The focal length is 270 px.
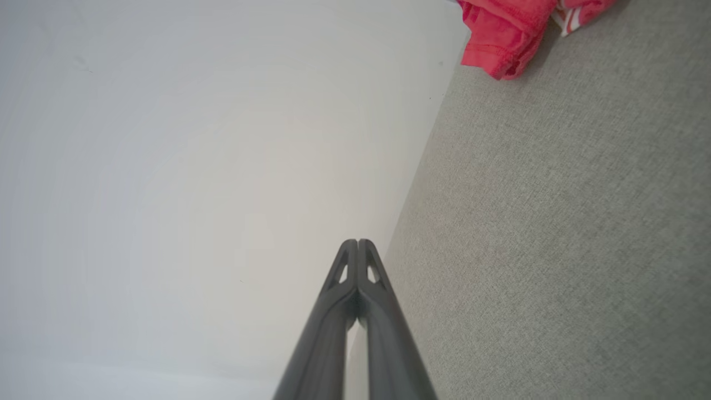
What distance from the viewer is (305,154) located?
1.950 ft

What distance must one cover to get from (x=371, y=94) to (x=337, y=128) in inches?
3.93

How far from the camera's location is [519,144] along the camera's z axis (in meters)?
0.196

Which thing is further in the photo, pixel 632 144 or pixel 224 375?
pixel 224 375

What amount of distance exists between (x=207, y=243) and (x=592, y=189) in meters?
0.699

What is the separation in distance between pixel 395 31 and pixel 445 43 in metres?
0.102

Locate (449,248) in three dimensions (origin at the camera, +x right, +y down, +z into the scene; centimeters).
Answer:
(9.2, 4.6, 26.0)

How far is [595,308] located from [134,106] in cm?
68.7

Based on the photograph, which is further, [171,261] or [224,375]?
[224,375]

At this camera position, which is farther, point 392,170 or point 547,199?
point 392,170

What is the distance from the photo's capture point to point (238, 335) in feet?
2.624

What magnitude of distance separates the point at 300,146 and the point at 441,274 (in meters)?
0.420

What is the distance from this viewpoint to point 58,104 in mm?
480

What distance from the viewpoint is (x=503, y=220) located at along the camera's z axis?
0.651 feet

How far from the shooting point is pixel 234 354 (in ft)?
2.741

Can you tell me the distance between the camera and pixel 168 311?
725 mm

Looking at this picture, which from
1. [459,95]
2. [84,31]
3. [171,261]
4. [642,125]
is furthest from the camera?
[171,261]

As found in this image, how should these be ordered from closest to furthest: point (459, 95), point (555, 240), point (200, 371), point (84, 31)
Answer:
point (555, 240), point (459, 95), point (84, 31), point (200, 371)

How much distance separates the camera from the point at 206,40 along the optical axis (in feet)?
1.541

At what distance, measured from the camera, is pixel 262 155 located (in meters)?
0.580

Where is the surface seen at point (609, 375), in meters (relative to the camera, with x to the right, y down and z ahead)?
(0.118, 0.081, 0.119)

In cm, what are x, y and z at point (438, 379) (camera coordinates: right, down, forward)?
(7.7, 16.2, 24.4)

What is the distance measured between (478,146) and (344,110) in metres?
0.373
